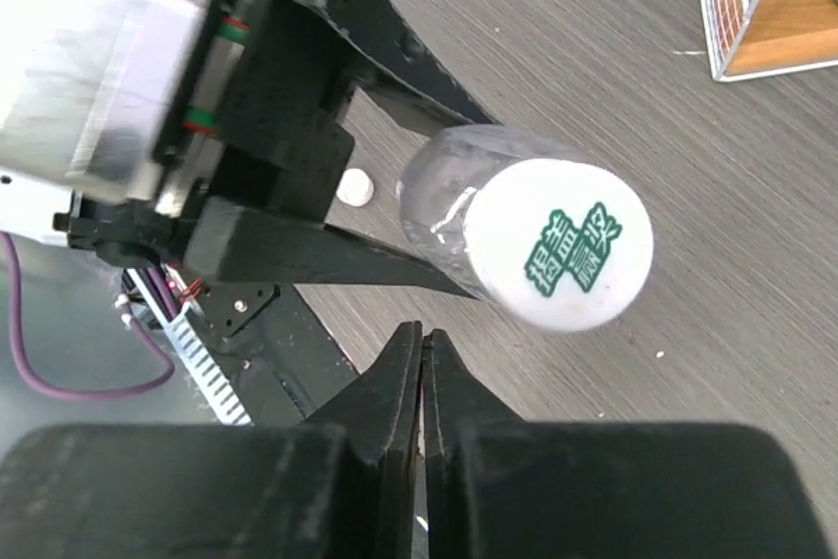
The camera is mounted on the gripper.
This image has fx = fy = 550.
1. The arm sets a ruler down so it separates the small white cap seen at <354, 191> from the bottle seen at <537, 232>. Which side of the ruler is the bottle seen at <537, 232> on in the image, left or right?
right
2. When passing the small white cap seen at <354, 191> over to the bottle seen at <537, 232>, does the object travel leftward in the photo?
no
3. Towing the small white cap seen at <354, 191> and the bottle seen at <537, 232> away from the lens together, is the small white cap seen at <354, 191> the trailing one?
no
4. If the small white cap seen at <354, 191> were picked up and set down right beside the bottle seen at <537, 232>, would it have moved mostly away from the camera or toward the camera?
toward the camera
